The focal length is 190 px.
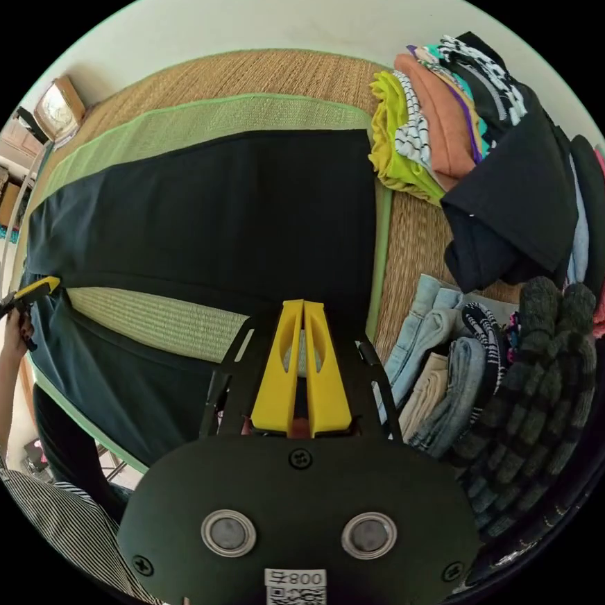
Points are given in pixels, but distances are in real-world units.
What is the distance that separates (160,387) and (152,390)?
0.054ft

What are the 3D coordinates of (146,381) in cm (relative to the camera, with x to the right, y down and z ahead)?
(-19.1, 9.5, 17.9)

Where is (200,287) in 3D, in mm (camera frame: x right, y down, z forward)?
(-107, -16, 187)

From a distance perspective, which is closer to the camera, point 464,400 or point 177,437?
point 464,400

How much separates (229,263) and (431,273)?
8.78 inches

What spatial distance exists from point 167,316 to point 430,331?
27.1cm

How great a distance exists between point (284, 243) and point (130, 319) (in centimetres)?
21.5

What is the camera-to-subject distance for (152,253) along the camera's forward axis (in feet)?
0.61

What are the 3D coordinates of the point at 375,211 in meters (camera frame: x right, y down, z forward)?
(0.081, -0.101, 0.194)

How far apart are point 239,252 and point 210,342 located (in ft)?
0.32

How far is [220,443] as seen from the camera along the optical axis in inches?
1.74

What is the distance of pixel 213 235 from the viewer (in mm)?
188

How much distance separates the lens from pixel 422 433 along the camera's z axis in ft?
0.37

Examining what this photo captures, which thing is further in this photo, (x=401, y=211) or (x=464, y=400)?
(x=401, y=211)

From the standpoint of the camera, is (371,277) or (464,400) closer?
(464,400)

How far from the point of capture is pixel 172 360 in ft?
0.60

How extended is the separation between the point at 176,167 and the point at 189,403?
296 millimetres

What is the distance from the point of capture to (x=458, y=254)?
114mm

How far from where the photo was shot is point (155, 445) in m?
0.18

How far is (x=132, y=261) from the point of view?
187 mm

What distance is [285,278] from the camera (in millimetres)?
189
